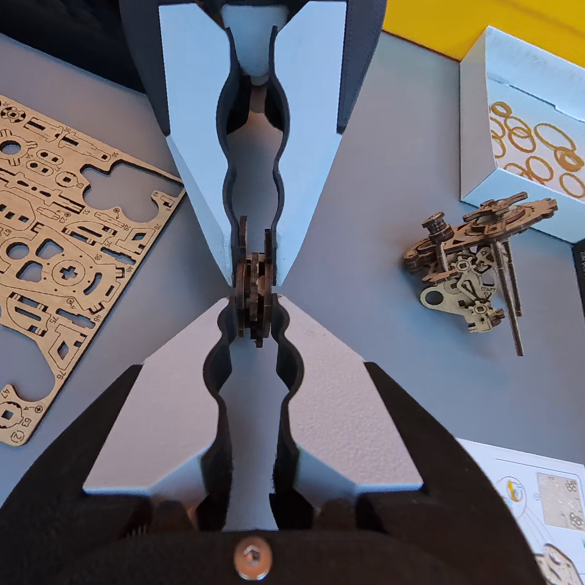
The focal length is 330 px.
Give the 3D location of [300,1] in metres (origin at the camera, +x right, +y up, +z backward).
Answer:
(0.002, 0.103, -0.133)

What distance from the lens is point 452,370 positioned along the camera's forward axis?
20.9 centimetres

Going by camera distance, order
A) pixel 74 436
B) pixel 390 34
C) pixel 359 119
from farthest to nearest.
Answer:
pixel 390 34, pixel 359 119, pixel 74 436

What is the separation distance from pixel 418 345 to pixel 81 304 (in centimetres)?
19.2

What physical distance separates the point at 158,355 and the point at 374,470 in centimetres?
6.5

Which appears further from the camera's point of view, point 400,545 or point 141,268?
point 141,268

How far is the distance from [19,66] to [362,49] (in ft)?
0.722

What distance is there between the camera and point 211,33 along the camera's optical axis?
12.8cm

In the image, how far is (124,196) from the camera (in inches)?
7.58

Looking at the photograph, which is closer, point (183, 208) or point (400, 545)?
point (400, 545)

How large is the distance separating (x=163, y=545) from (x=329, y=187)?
0.235m

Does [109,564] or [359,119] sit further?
[359,119]

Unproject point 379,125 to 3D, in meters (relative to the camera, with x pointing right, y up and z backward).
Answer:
(0.068, 0.133, -0.296)

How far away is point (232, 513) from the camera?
13.7 cm

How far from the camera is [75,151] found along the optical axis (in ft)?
0.634

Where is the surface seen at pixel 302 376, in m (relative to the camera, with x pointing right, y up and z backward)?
(0.002, -0.024, -0.089)

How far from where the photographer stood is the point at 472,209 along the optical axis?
28.4 centimetres

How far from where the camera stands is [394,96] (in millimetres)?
321

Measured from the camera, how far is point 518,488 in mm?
187

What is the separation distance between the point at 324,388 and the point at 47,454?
2.57 inches

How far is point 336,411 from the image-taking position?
78mm

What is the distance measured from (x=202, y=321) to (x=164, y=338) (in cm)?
6.4

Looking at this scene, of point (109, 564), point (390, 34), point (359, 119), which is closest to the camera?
point (109, 564)
